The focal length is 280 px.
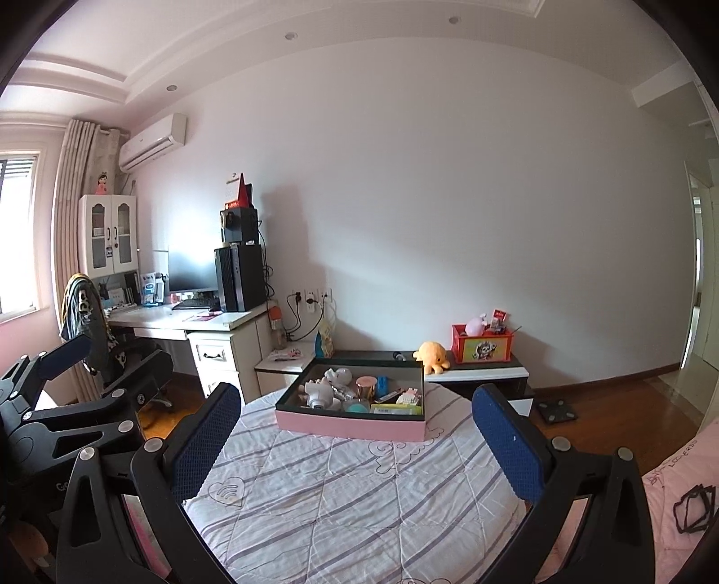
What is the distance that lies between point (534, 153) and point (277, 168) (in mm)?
1661

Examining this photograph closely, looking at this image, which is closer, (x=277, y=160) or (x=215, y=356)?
(x=215, y=356)

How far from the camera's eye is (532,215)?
1.36 meters

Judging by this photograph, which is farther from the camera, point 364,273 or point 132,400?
point 364,273

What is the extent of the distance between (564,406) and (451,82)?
2.25 m

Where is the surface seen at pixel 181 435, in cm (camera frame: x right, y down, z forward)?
(-5.7, 4.2, 7.2)

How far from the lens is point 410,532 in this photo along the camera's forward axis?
255 mm

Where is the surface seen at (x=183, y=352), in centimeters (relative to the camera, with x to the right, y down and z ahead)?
(-147.9, 38.4, 204.6)

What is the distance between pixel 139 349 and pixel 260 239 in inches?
45.20

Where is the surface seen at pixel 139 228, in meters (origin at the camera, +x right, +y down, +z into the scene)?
(-1.917, -0.711, 1.854)

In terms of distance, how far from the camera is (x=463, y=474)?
0.34m

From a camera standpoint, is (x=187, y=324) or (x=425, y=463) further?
(x=187, y=324)

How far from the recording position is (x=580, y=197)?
126.1 cm

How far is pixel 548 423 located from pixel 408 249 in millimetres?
1383

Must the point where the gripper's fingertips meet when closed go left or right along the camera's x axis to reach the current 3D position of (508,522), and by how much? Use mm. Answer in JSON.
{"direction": "right", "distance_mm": 200}

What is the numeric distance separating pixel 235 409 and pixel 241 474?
36.8cm

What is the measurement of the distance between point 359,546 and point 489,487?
0.20 meters

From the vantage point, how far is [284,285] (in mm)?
1701

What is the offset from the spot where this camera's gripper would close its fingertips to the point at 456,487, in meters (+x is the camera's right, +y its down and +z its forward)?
(0.146, 0.222, 0.190)

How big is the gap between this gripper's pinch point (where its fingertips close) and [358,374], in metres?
0.57

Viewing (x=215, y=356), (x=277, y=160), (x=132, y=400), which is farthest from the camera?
(x=277, y=160)

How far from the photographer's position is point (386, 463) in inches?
15.45

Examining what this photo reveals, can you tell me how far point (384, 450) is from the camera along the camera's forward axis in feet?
1.40

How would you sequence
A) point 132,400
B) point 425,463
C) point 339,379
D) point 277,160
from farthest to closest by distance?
1. point 277,160
2. point 339,379
3. point 425,463
4. point 132,400

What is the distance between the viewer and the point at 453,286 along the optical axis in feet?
5.03

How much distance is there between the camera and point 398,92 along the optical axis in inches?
52.88

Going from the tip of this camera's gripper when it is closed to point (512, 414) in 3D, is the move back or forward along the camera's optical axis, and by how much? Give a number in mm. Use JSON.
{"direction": "back", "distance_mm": 44}
